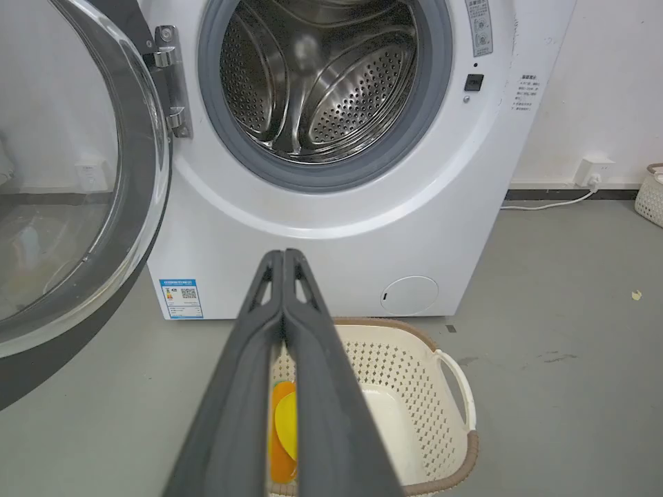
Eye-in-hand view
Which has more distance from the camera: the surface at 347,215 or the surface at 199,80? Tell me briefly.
It's the surface at 347,215.
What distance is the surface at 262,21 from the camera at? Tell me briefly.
Depth: 0.674 meters.
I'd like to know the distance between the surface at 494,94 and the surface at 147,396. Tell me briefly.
Straight line: 0.720 meters.
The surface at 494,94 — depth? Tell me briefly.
It's about 0.477 meters away.
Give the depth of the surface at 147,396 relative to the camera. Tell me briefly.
Looks like 0.555 meters.
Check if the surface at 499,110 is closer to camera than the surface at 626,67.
Yes
